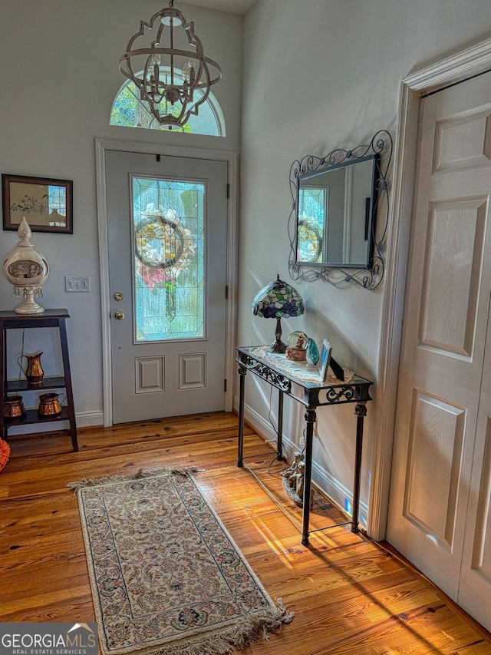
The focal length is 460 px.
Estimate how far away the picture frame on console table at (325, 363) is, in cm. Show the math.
Edge pixels: (328, 341), (321, 380)
Actual span ~ 18.6 cm
Span in pixels = sqrt((328 - 321)**2 + (380 - 341)**2) = 40 px
Depth = focal length * actual span / span in pixels = 460 * 18.6 / 40 = 213.9 cm
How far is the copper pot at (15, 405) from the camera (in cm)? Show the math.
Edge pixels: (14, 395), (14, 419)
Actual span ~ 16.3 cm
Span in pixels = 419 - 395 = 24 px
Depth = focal length * actual span / span in pixels = 460 * 16.3 / 24 = 312.4 cm
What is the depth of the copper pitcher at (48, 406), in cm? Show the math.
Edge pixels: (49, 392), (49, 417)
Actual span ~ 16.9 cm
Span in pixels = 417 - 392 = 25 px
Depth = focal length * actual span / span in pixels = 460 * 16.9 / 25 = 311.0 cm
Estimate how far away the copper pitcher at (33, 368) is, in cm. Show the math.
Edge pixels: (32, 353), (31, 384)
Actual span ~ 21.1 cm
Span in pixels = sqrt((32 - 31)**2 + (384 - 353)**2) = 31 px
Depth = focal length * actual span / span in pixels = 460 * 21.1 / 31 = 313.1 cm
